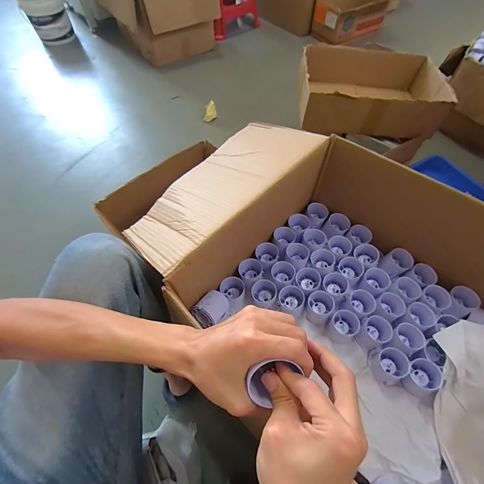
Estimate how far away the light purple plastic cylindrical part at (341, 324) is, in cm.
57.0
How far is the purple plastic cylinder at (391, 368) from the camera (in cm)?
52.5
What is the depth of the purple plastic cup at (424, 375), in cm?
50.5
